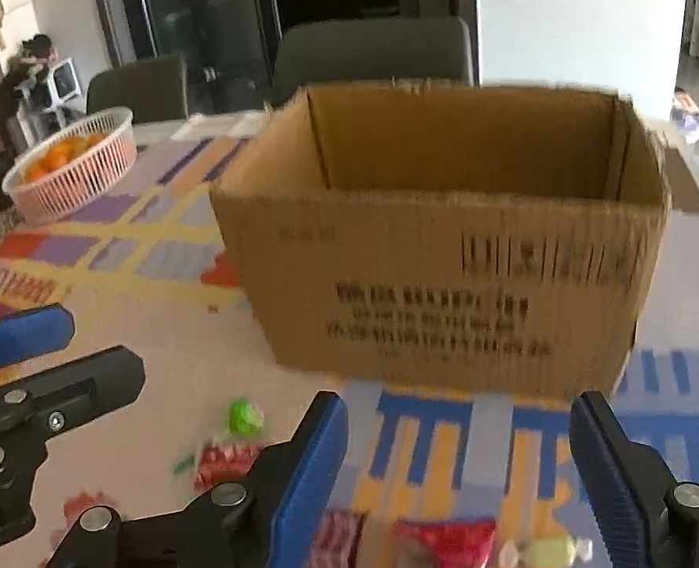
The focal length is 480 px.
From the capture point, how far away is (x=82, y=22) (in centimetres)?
168.1

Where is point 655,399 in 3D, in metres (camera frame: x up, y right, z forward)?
(-0.077, 0.193, 0.257)

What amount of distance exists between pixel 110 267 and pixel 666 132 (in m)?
0.716

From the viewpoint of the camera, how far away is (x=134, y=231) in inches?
21.65

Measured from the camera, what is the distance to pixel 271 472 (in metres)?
0.086

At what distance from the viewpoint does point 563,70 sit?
1189mm

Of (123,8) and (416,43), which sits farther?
(123,8)

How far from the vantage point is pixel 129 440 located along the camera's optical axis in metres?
0.322

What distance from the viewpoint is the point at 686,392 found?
253mm

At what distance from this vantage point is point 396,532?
0.240 m

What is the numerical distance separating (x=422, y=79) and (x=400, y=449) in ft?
2.103

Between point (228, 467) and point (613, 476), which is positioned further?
point (228, 467)

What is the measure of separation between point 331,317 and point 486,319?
91 millimetres

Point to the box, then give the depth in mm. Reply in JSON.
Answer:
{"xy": [445, 234], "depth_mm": 211}

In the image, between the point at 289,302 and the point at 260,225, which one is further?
the point at 289,302

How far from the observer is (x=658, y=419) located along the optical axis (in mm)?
246

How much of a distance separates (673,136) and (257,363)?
1.876 ft

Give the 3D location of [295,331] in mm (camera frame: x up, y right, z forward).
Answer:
(-30, -35, 305)
